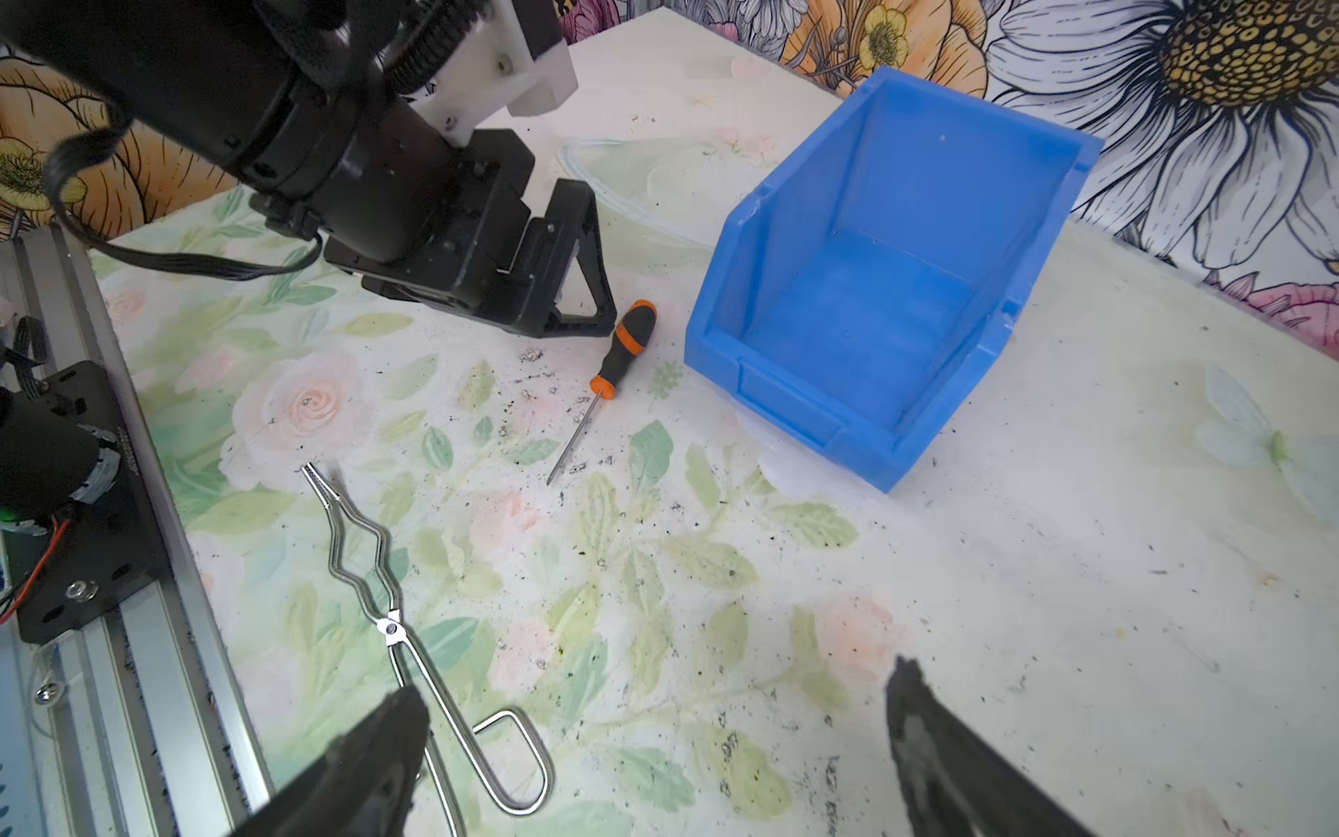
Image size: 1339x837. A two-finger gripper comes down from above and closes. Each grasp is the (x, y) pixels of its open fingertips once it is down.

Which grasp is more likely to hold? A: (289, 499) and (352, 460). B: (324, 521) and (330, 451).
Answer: A

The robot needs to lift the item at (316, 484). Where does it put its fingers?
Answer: [[295, 506], [358, 472]]

